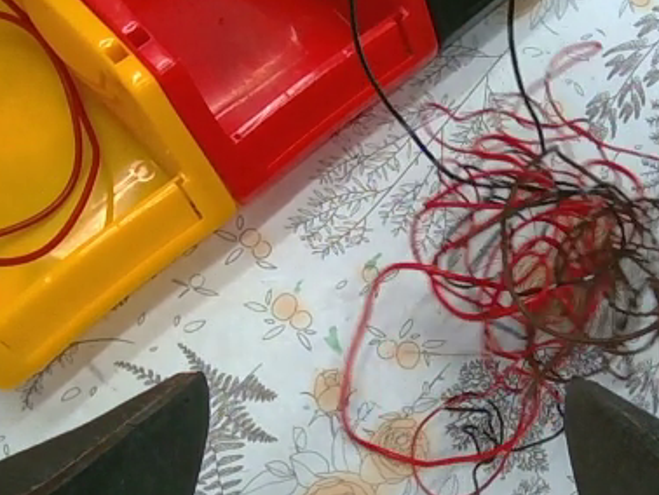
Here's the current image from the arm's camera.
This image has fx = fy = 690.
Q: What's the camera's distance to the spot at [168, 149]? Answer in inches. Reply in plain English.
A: The spot at [168, 149] lies at roughly 10.9 inches from the camera.
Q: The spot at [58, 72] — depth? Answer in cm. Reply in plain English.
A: The z-distance from the camera to the spot at [58, 72] is 32.4 centimeters.
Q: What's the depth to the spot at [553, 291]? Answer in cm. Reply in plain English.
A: Seen from the camera, the spot at [553, 291] lies at a depth of 32.1 centimeters.
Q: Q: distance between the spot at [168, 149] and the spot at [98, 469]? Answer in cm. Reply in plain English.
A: The straight-line distance between the spot at [168, 149] and the spot at [98, 469] is 19.6 centimeters.
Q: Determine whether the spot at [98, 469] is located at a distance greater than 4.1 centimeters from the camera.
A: Yes.
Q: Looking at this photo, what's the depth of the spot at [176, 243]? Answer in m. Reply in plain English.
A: The estimated depth of the spot at [176, 243] from the camera is 0.293 meters.
